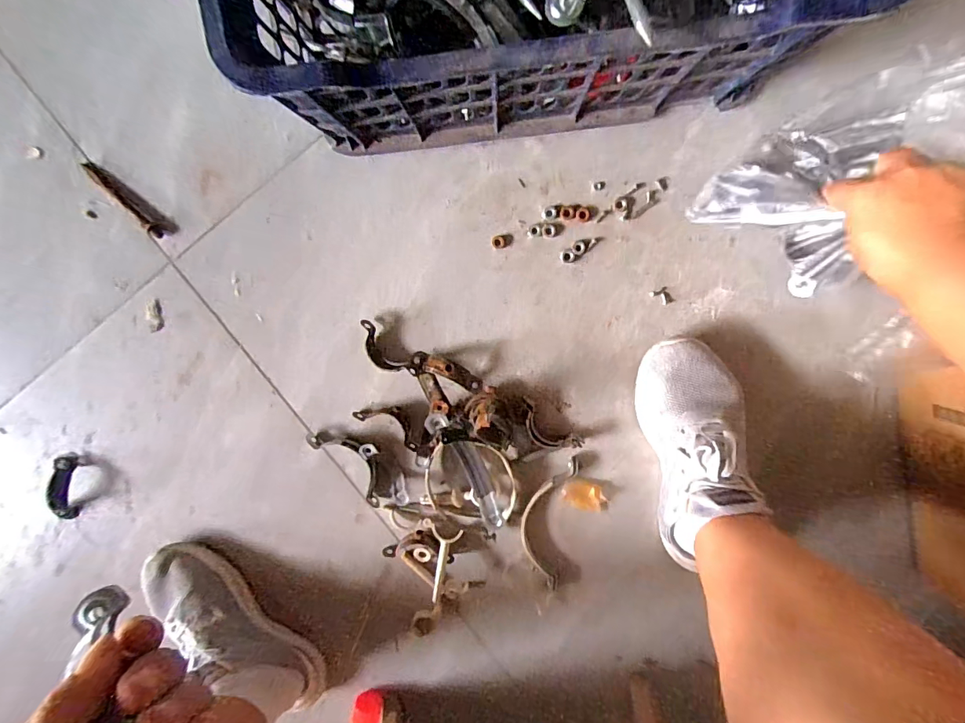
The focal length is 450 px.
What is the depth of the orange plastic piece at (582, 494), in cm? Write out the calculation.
Opposite edges: (562, 487), (608, 502)
Actual size ≈ 5.5 cm
Size in the image = sqrt((608 - 562)^2 + (502 - 487)^2) = 48 px
Distance from the camera = focal length * actual size / size in the image = 450 * 5.5 / 48 = 51.6 cm
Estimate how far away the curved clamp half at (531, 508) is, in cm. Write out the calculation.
Opposite edges: (575, 454), (548, 590)
Actual size ≈ 15.9 cm
Size in the image = sqrt((575 - 548)^2 + (590 - 454)^2) = 139 px
Distance from the camera = focal length * actual size / size in the image = 450 * 15.9 / 139 = 51.5 cm
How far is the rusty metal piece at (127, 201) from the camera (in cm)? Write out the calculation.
Opposite edges: (83, 162), (170, 235)
Actual size ≈ 13.0 cm
Size in the image = sqrt((170 - 83)^2 + (235 - 162)^2) = 114 px
Distance from the camera = focal length * actual size / size in the image = 450 * 13.0 / 114 = 51.3 cm
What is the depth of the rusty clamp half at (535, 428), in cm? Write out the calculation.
Opposite edges: (520, 399), (583, 445)
Actual size ≈ 8.5 cm
Size in the image = sqrt((583 - 520)^2 + (445 - 399)^2) = 78 px
Distance from the camera = focal length * actual size / size in the image = 450 * 8.5 / 78 = 49.0 cm
